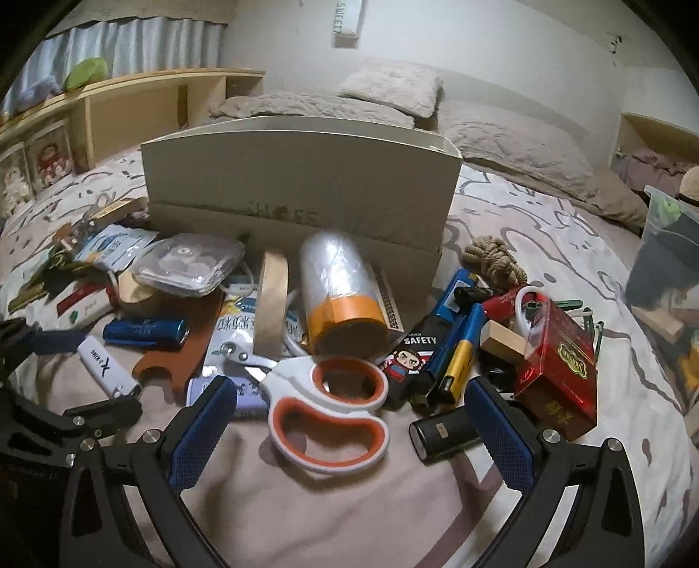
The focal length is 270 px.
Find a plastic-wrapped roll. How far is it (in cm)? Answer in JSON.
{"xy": [343, 312], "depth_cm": 12.6}
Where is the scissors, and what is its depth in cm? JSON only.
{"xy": [292, 383], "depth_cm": 12.2}
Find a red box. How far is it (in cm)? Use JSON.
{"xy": [557, 381], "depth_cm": 10.4}
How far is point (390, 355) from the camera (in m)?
0.156
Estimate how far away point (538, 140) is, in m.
0.697
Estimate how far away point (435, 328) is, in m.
0.178
